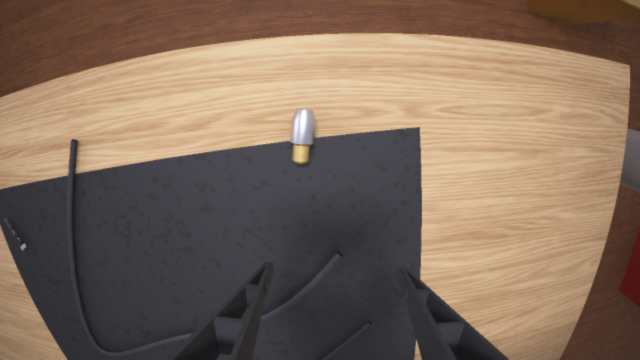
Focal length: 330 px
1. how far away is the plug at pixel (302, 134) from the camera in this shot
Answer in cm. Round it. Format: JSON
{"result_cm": 21}
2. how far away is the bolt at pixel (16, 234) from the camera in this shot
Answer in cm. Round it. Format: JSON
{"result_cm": 23}
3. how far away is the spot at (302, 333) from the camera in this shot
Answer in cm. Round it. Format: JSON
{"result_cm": 27}
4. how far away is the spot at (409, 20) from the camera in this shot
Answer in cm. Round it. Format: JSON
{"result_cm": 105}
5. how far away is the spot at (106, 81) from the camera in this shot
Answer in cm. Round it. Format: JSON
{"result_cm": 20}
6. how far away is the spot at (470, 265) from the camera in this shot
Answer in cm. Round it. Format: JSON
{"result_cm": 26}
